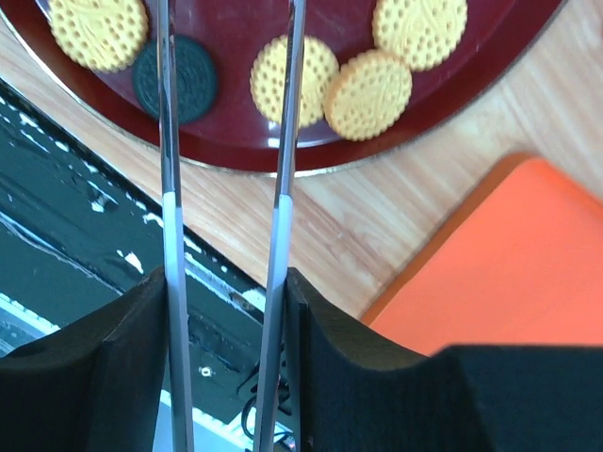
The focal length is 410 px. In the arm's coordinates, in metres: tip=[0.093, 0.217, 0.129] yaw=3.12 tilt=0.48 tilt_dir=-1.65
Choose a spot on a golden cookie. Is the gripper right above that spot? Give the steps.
Golden cookie: at (315, 75)
Where the gripper would land: (229, 185)
Gap right in the image ≈ 0.046 m
Gap up in the image ≈ 0.066 m
Image right, in the arm's axes = (cos(yaw), sin(yaw)) = (cos(3.12), sin(3.12)) = (-1.000, 0.022)
Image up, in the arm's axes = (-sin(yaw), cos(yaw)) = (-0.022, -1.000)
Move = gap right × image right + gap up × image up = 0.046 × (-1.000, 0.022) + 0.066 × (-0.022, -1.000) = (-0.047, -0.065) m
New position = tip + move = (0.093, 0.217) + (-0.047, -0.065) = (0.046, 0.152) m
Distance to move = √((-0.047)² + (-0.065)²) = 0.080 m
Lined up (within 0.02 m)? 0.080 ≥ 0.02, so no
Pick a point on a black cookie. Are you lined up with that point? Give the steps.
Black cookie: at (192, 80)
Where the gripper would land: (229, 185)
Gap right in the image ≈ -0.019 m
Gap up in the image ≈ 0.064 m
Image right, in the arm's axes = (cos(yaw), sin(yaw)) = (cos(3.12), sin(3.12)) = (-1.000, 0.022)
Image up, in the arm's axes = (-sin(yaw), cos(yaw)) = (-0.022, -1.000)
Move = gap right × image right + gap up × image up = -0.019 × (-1.000, 0.022) + 0.064 × (-0.022, -1.000) = (0.018, -0.064) m
New position = tip + move = (0.093, 0.217) + (0.018, -0.064) = (0.111, 0.153) m
Distance to move = √(0.018² + (-0.064)²) = 0.066 m
Lined up (within 0.02 m)? 0.066 ≥ 0.02, so no
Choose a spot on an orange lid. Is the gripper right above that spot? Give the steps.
Orange lid: at (527, 264)
Where the gripper would land: (229, 185)
Gap right in the image ≈ 0.211 m
Gap up in the image ≈ -0.059 m
Image right, in the arm's axes = (cos(yaw), sin(yaw)) = (cos(3.12), sin(3.12)) = (-1.000, 0.022)
Image up, in the arm's axes = (-sin(yaw), cos(yaw)) = (-0.022, -1.000)
Move = gap right × image right + gap up × image up = 0.211 × (-1.000, 0.022) + (-0.059) × (-0.022, -1.000) = (-0.210, 0.064) m
New position = tip + move = (0.093, 0.217) + (-0.210, 0.064) = (-0.117, 0.281) m
Distance to move = √((-0.210)² + 0.064²) = 0.220 m
Lined up (within 0.02 m)? 0.220 ≥ 0.02, so no
